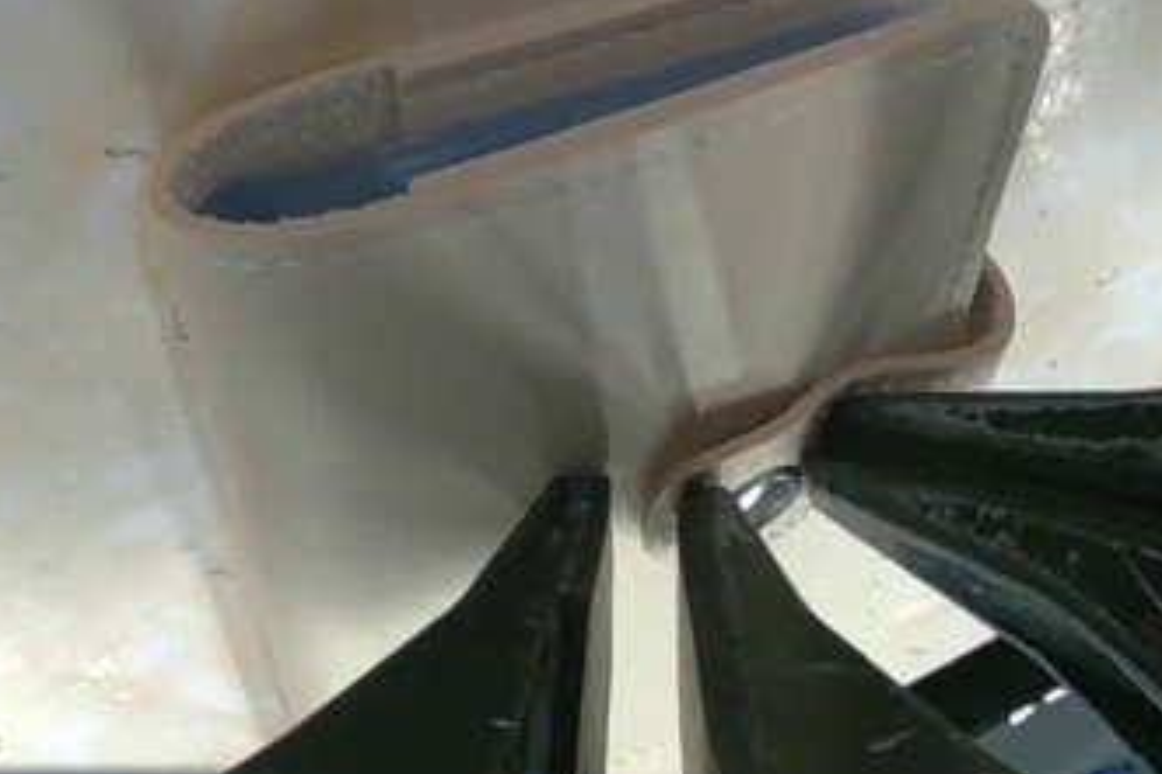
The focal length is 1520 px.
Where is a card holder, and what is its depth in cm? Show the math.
Position in the image: (540, 250)
Endpoints: (196, 442), (1043, 49)
Apparent span = √((1043 − 196)² + (442 − 49)²) = 934 px
Real span ≈ 8.0 cm
Depth = focal length × real span / apparent span = 1520 × 8.0 / 934 = 13.0 cm
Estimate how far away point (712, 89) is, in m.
0.119
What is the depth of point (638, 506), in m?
0.150
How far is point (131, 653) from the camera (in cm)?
15.5
